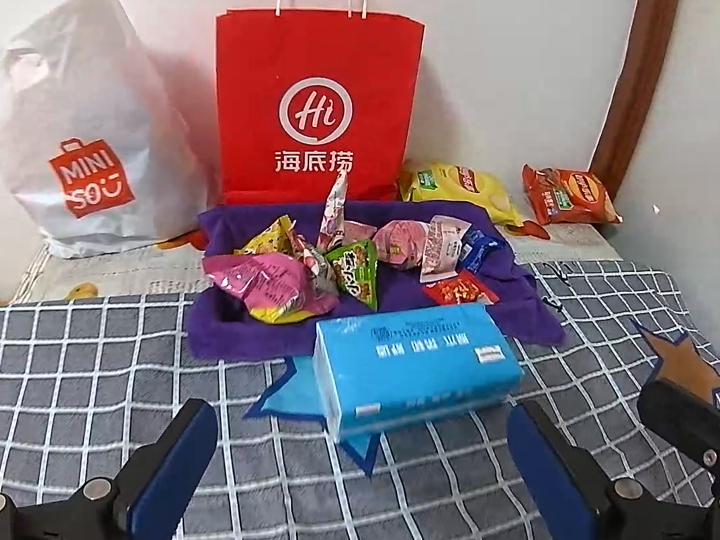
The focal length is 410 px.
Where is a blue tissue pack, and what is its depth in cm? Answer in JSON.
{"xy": [409, 365], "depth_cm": 30.1}
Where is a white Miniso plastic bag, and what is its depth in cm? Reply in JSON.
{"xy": [86, 132], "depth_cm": 32.9}
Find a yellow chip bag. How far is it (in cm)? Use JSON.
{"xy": [468, 188], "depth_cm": 57.8}
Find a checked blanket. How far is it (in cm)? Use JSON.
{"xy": [302, 530], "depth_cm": 24.8}
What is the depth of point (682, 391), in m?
0.099
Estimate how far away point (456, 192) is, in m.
0.564
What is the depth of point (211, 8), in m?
0.397
